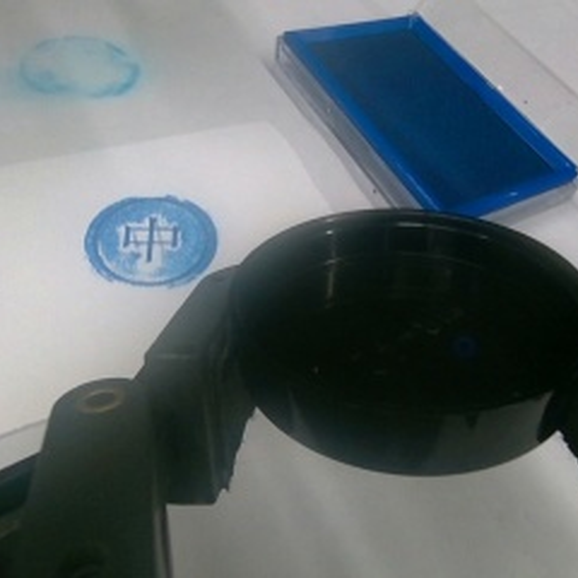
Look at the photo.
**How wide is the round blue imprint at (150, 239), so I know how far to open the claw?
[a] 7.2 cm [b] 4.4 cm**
[b]

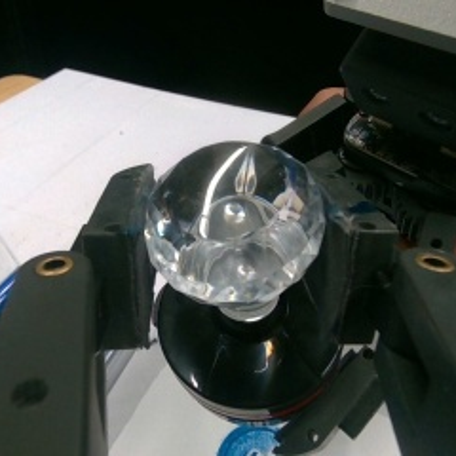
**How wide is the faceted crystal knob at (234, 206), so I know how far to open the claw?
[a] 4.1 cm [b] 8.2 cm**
[a]

